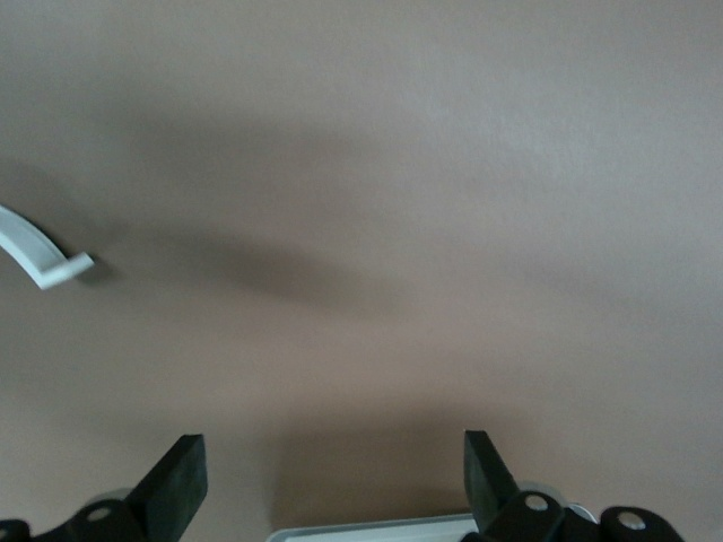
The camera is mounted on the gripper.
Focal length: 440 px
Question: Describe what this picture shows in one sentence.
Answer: Two black gripper fingers are over a plain beige-brown surface, with a curved white object at the left edge and a pale, flat-edged object at the bottom.

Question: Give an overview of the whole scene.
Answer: A smooth beige-brown surface fills most of the view, marked by soft, blurry shadows. A curved white piece with a flared end enters from the left, and part of a pale object with a light rim shows at the bottom between two black gripper fingers. The rest of the surface is bare.

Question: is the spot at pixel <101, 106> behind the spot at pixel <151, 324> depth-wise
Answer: No

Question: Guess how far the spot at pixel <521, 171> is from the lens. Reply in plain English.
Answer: Close to 291 millimeters.

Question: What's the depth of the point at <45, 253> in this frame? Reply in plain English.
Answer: Somewhere near 283 millimeters.

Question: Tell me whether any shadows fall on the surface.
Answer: Yes, several soft shadows.

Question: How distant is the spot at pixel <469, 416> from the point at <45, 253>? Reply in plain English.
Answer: I'd say 327 millimeters.

